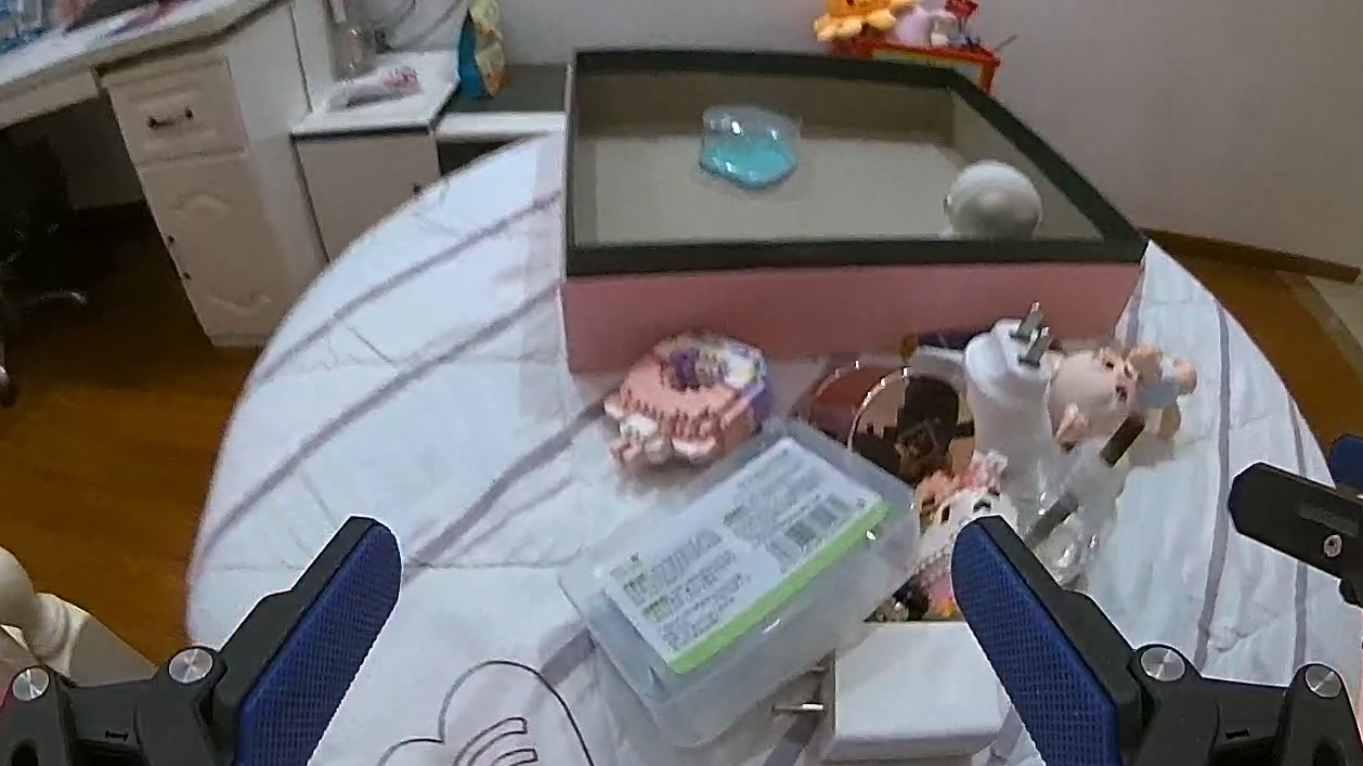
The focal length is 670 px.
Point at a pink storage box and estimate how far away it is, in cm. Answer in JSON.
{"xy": [833, 259], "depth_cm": 25.0}
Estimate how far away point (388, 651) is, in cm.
17.4
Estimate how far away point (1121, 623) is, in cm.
18.2
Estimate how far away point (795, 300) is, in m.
0.260
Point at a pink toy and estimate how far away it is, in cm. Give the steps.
Location: (695, 396)
Endpoints: (603, 405), (768, 394)
Apparent span = sqrt((768 - 603)^2 + (405 - 394)^2) = 165 px
Real span: about 6.1 cm
Depth = focal length * real span / apparent span = 670 * 6.1 / 165 = 24.8 cm
